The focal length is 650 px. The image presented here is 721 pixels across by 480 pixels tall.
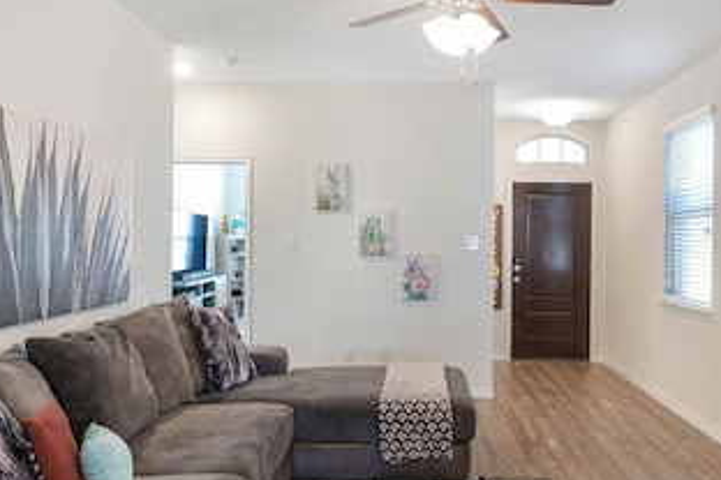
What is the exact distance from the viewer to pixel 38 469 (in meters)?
2.07

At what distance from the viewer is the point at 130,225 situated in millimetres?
3931

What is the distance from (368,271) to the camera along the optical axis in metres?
5.50

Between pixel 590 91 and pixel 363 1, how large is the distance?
2895 mm

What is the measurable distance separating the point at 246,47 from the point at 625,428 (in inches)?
150

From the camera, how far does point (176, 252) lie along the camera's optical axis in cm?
619

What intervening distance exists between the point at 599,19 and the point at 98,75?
2.80 m

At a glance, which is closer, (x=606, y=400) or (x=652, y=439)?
(x=652, y=439)

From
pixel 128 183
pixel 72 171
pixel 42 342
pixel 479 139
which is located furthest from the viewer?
pixel 479 139

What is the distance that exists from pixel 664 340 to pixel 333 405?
3259 mm

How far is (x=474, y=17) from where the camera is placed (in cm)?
267

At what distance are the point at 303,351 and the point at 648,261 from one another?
3.23 metres

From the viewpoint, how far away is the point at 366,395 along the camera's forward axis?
3.59 metres

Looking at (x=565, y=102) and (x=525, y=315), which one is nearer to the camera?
(x=565, y=102)

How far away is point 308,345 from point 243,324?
2.13ft

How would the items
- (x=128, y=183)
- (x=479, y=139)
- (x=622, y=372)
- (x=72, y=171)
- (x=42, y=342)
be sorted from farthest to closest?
(x=622, y=372), (x=479, y=139), (x=128, y=183), (x=72, y=171), (x=42, y=342)

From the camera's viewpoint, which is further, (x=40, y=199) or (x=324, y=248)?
(x=324, y=248)

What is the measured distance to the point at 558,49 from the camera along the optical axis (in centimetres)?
436

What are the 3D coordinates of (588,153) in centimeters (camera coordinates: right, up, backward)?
(261, 99, -727)

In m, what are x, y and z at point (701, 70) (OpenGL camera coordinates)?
(2.50, 1.24, -4.60)

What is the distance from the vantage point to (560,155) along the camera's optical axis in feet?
24.1

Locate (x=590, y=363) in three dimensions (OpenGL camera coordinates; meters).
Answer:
(2.60, -1.39, -7.15)

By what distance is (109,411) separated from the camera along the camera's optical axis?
8.63ft
